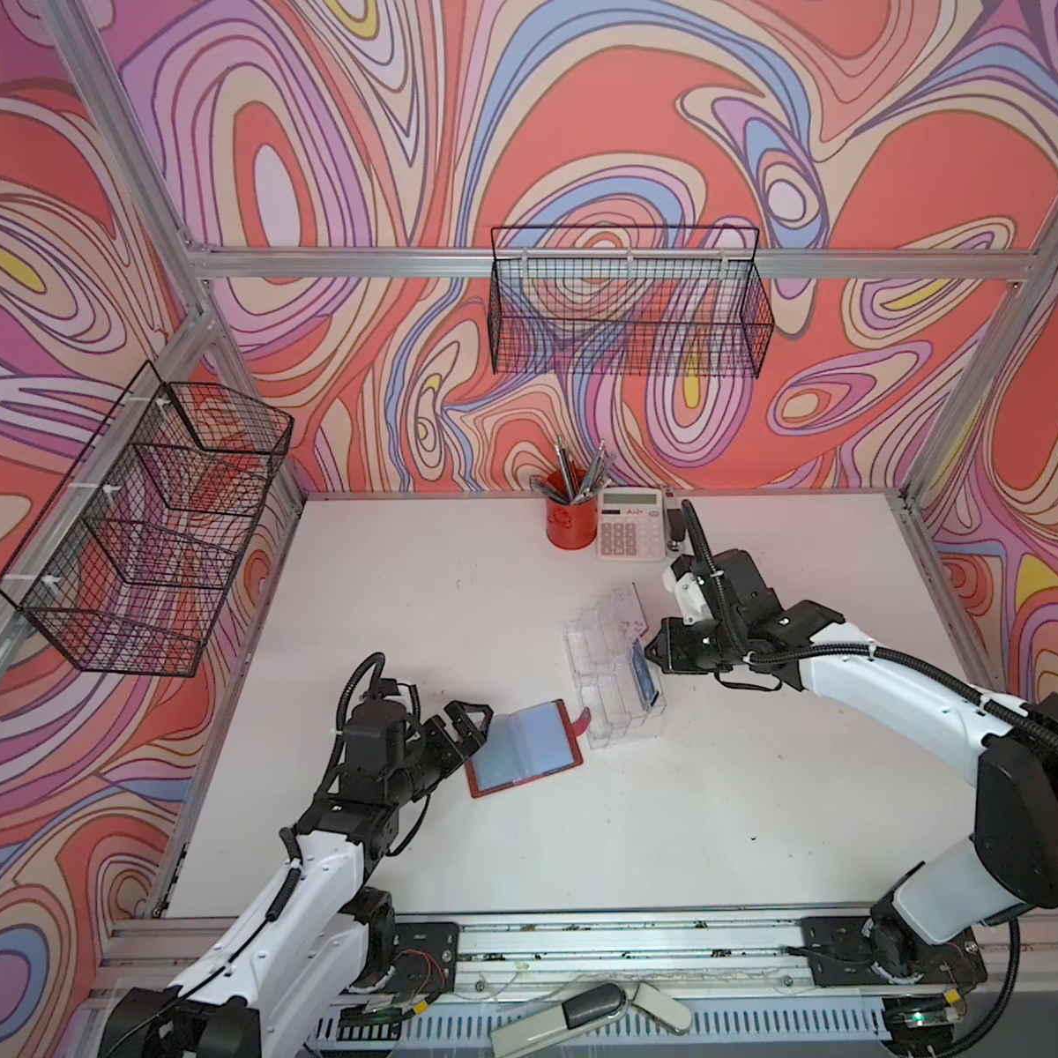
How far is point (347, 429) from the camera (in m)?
1.160
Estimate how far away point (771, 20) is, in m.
0.757
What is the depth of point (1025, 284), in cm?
94.4
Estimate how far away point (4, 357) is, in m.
0.638
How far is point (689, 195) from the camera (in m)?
0.896
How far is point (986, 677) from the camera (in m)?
1.042
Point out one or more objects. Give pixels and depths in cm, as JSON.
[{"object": "grey handheld device", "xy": [592, 1008], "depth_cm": 66.9}, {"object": "white pink calculator", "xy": [631, 519], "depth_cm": 117.7}, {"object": "red pen cup", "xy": [569, 526], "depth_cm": 111.5}, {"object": "white VIP card", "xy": [610, 596], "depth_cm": 97.7}]
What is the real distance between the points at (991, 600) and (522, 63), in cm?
103.4
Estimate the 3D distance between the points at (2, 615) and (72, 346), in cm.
32.0
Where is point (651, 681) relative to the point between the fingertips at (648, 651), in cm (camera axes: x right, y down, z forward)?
0.2, 3.7, -1.6
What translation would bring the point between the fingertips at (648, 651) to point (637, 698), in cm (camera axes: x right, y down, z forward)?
-1.3, 6.9, 2.6
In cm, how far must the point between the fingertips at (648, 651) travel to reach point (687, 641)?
11.2
